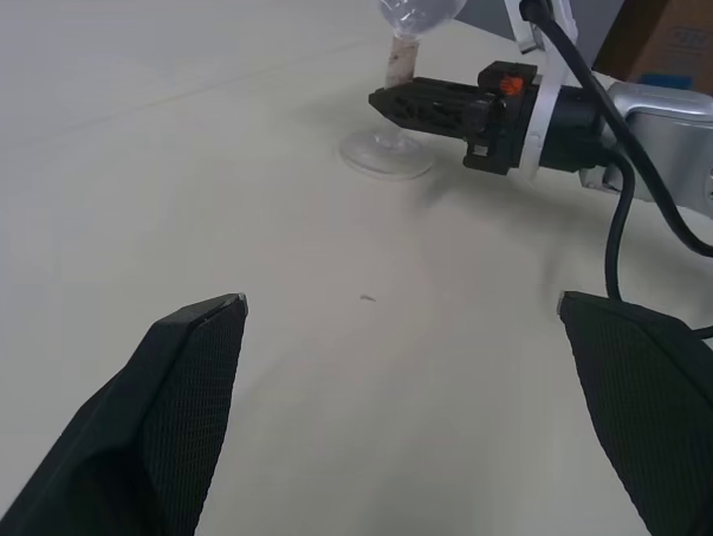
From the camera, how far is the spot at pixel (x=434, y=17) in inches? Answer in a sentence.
The spot at pixel (x=434, y=17) sits 10.1 inches from the camera.
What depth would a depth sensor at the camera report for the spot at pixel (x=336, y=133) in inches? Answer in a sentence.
Measured from the camera, the spot at pixel (x=336, y=133) is 13.8 inches away.
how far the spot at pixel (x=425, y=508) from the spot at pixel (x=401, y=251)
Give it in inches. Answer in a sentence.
In the real scene, the spot at pixel (x=425, y=508) and the spot at pixel (x=401, y=251) are separated by 5.5 inches, point to point.
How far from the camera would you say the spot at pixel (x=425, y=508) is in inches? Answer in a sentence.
The spot at pixel (x=425, y=508) appears at a camera distance of 6.5 inches.
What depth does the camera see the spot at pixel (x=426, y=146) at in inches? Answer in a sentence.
From where the picture was taken, the spot at pixel (x=426, y=146) is about 14.1 inches away.
